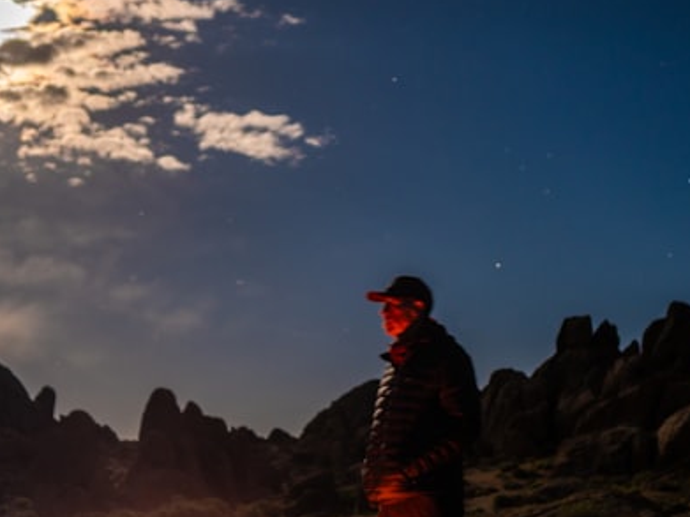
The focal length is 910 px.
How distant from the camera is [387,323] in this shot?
684 cm

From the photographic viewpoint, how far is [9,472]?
55.3 m

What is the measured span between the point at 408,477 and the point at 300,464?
61.6 metres

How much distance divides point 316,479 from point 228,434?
63.0 feet

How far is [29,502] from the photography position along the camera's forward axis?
149ft

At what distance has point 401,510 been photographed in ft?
20.6

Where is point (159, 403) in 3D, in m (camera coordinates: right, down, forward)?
(-11.93, 9.36, 57.62)

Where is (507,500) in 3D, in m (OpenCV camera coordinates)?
(6.10, 9.12, 33.80)

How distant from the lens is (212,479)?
5413cm

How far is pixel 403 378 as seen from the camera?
649cm

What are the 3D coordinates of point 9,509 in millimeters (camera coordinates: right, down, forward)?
(-16461, 12284, 42945)

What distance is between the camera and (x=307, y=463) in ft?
219

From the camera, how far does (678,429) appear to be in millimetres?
37325

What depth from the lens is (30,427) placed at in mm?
76116

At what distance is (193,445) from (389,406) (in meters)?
50.6
